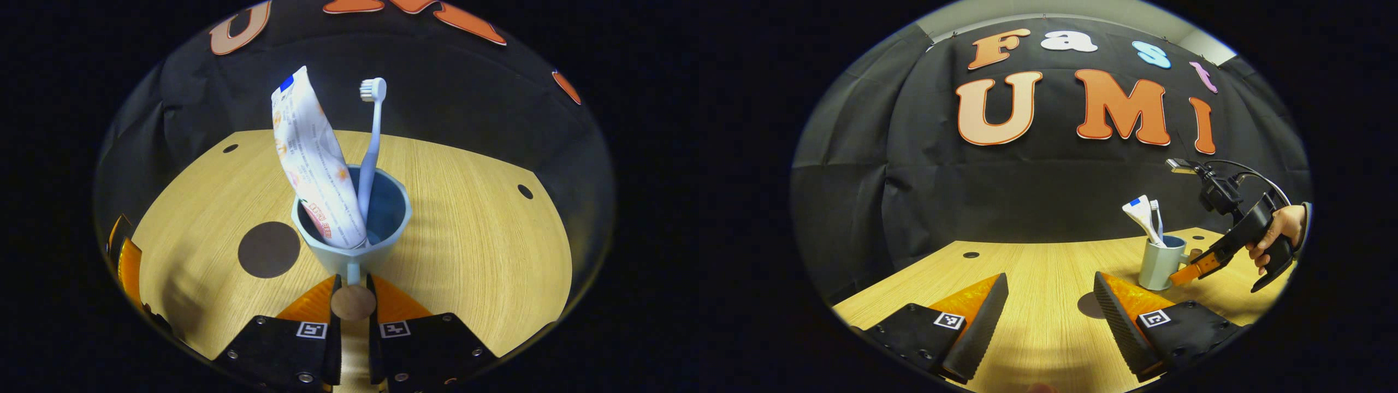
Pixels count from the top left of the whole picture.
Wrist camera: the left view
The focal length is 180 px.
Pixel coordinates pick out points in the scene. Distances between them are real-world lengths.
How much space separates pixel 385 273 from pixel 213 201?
0.323m

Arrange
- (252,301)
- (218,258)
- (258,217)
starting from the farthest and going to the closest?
1. (258,217)
2. (218,258)
3. (252,301)

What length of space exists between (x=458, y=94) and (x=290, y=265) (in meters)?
0.464

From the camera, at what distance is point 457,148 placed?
0.380 meters

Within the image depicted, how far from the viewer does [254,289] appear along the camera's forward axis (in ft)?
0.523

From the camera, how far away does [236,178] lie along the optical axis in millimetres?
301

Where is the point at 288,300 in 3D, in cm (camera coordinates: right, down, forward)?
(-6.8, 12.2, 15.2)

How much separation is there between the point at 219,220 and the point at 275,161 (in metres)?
0.184

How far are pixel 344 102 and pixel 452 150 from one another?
302 millimetres

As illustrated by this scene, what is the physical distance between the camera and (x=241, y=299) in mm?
147

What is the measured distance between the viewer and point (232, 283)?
0.159m

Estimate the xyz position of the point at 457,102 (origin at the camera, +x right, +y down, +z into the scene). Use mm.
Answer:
(235, -245, 270)

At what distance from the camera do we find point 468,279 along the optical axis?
0.160m

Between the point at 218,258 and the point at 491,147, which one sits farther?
the point at 491,147

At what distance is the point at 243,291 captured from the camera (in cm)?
15.5

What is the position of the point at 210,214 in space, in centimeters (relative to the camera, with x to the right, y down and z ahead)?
(-24.7, 2.5, 23.5)

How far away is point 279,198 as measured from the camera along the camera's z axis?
0.862ft

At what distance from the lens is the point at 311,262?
7.39 inches

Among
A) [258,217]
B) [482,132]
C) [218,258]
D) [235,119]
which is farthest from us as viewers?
[235,119]

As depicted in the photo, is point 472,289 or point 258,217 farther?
point 258,217

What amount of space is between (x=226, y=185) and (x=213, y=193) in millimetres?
38

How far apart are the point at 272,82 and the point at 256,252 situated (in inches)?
19.55

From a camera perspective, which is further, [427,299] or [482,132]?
[482,132]
